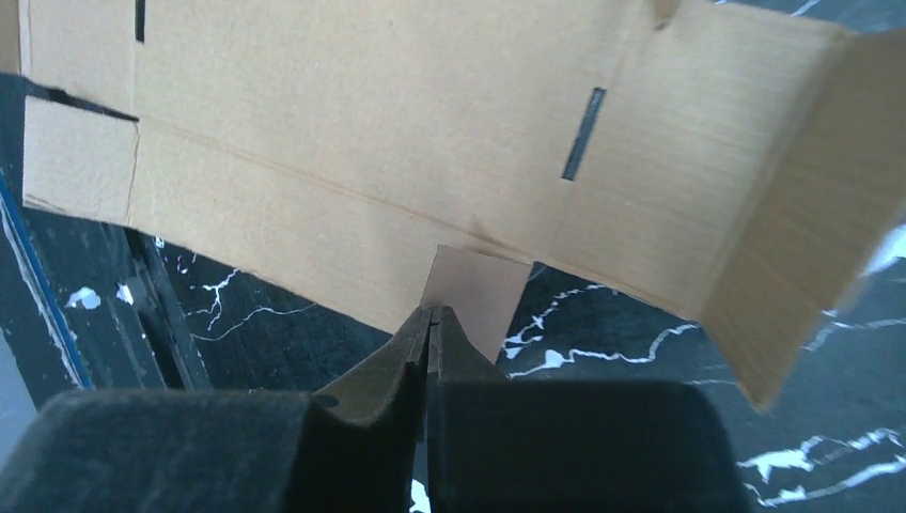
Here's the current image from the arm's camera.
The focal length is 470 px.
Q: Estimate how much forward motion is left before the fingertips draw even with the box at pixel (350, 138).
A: About 7.0 centimetres along the axis.
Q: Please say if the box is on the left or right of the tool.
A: Looks like left.
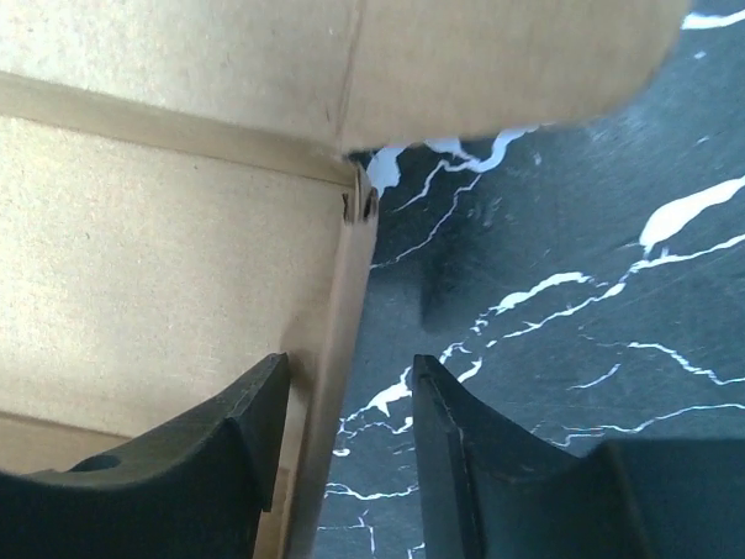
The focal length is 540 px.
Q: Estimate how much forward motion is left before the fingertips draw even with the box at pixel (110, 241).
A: About 2.6 centimetres along the axis.
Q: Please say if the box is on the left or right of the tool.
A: Looks like left.
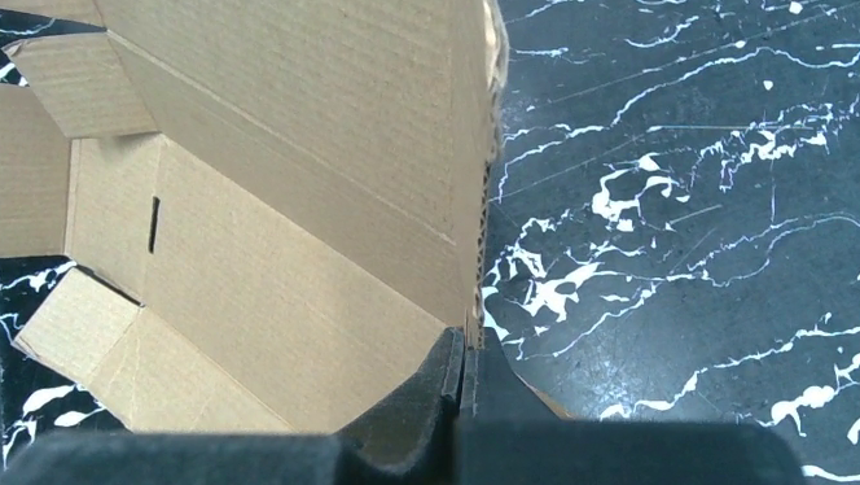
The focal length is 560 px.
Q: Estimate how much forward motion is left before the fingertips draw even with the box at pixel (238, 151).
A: About 8.9 centimetres along the axis.
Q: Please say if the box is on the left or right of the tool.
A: Looks like left.
